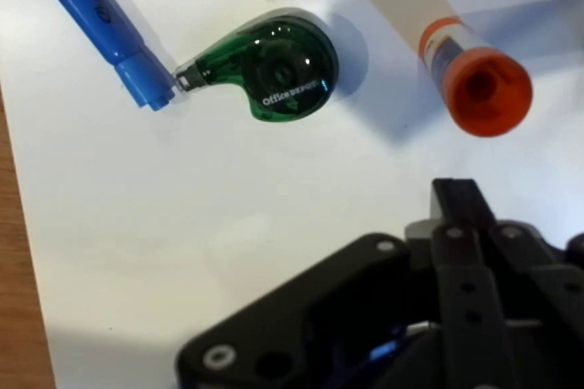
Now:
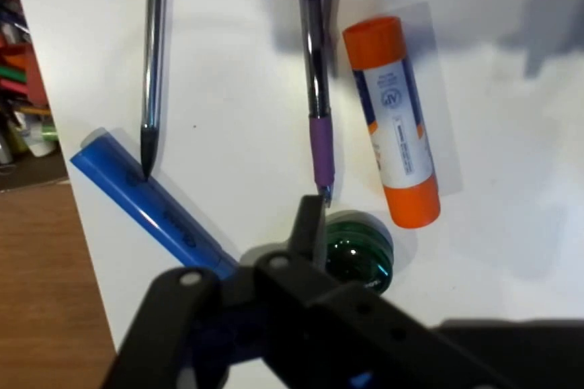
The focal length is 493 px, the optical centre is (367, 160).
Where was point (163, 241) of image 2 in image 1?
[70, 10]
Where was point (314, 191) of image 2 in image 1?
out of view
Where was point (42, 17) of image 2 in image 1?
out of view
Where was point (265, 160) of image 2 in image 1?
out of view
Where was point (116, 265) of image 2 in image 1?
[22, 55]
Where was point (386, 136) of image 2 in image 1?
out of view
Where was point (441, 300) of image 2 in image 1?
[391, 139]
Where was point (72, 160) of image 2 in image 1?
out of view
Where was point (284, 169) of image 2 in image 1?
out of view
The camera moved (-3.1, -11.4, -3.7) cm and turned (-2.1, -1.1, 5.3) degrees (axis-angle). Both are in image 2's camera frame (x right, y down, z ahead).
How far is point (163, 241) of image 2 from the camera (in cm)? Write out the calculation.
In image 1: (70, 10)
Lens distortion: small
With the camera's turn undone = (70, 10) rotated by (2.1, 1.1, -5.3) degrees = (66, 20)
Parallax in y = 20 - 241 = -221 px
Pixels from centre = 20 - 160 = -140 px
Depth = (focal length * move down - pixels from centre * move ahead) / parallax = (493 * (-11.4) - (-140) * (-3.7)) / (-221) = (-5620.2 - 518) / (-221) = -6138.2 / (-221) = 27.8 cm
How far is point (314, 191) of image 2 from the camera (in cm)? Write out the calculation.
In image 1: out of view, so can't triangulate
Depth by eye ≈ 28.4 cm
